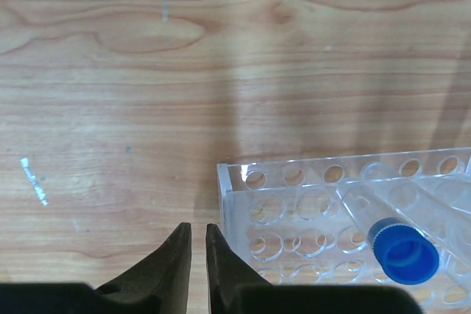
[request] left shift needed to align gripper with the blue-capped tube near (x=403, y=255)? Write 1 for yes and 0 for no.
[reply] 0
